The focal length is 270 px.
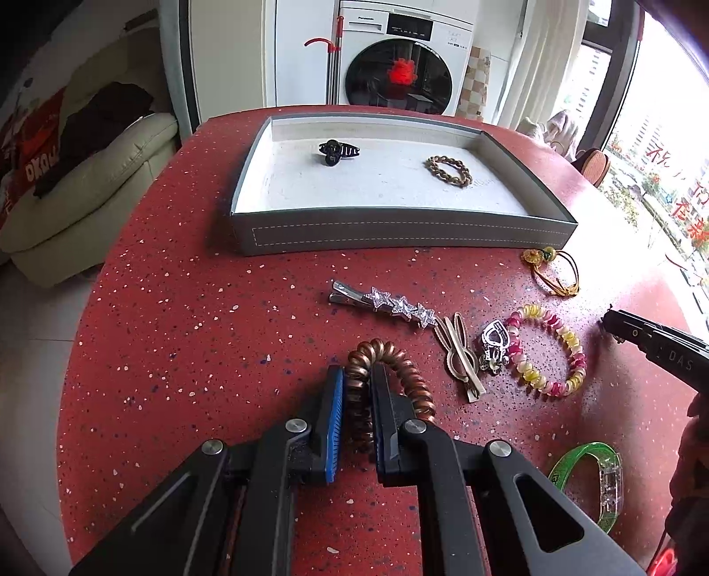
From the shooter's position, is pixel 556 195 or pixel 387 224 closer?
pixel 387 224

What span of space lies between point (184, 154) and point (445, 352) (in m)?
0.39

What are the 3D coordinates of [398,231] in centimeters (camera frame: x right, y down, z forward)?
(2.7, -4.8, 17.6)

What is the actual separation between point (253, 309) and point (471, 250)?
0.16 m

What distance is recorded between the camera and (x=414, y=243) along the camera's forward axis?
189 mm

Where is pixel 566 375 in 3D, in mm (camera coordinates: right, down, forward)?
(142, 49, 141)

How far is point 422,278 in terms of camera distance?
176mm

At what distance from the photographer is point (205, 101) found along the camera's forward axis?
2.177 ft

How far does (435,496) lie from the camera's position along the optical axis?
5.1 cm

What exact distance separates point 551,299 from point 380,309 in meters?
0.14

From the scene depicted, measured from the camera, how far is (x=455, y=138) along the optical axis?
1.022ft

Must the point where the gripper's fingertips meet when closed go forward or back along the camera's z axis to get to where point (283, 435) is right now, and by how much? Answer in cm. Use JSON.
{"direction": "back", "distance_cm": 5.7}

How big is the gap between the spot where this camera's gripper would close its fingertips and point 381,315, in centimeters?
4.1

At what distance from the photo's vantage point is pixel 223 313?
0.494ft

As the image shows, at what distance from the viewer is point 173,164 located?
0.26 metres

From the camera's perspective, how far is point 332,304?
160 mm

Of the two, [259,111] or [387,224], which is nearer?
[387,224]

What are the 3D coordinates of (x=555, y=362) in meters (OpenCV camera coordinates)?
(0.133, 0.040, 0.146)

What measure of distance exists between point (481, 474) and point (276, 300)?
137 millimetres

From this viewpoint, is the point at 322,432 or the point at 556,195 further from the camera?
the point at 556,195

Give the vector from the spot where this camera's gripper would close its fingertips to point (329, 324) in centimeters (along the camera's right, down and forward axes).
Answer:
(-1.5, -2.3, 2.1)

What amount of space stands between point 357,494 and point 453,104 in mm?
1480

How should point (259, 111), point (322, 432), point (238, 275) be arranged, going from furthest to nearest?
point (259, 111), point (238, 275), point (322, 432)

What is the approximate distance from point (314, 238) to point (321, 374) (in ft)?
0.28

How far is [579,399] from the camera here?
13.1 cm

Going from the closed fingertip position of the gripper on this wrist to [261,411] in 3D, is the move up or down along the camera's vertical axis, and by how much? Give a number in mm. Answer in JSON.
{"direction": "down", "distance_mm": 18}

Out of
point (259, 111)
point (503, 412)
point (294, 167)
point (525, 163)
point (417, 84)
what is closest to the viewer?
point (503, 412)
